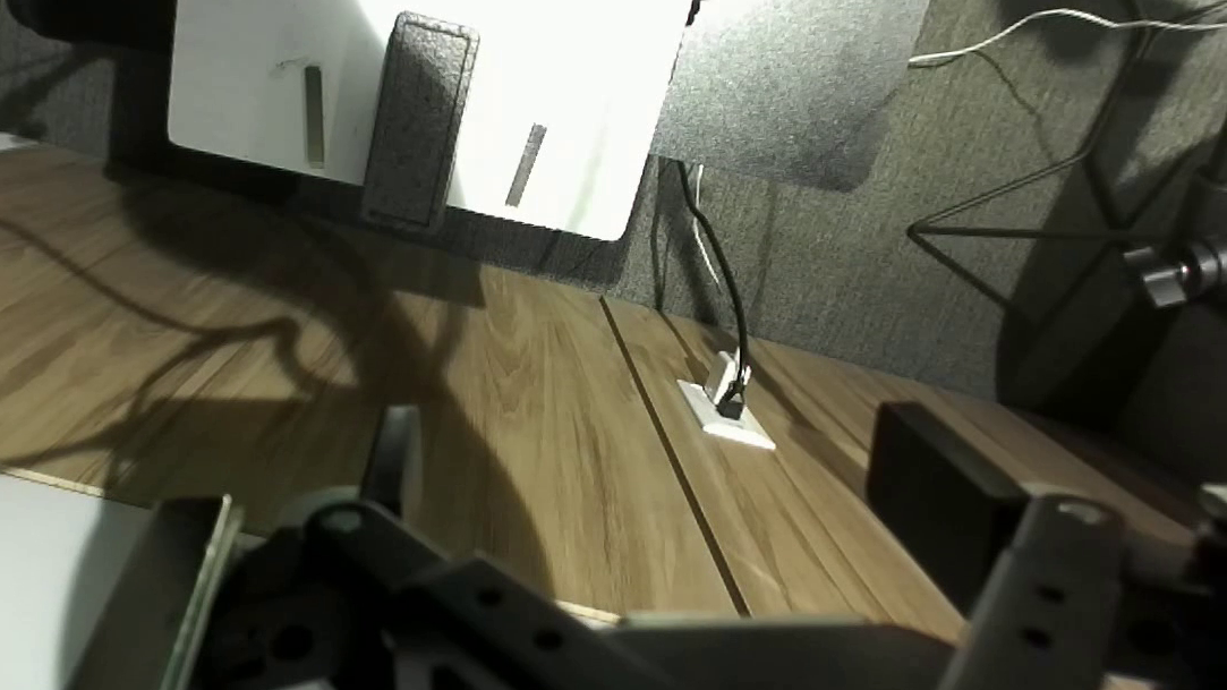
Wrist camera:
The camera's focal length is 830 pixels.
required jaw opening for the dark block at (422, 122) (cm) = 5
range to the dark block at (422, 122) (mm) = 480
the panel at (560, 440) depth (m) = 0.75
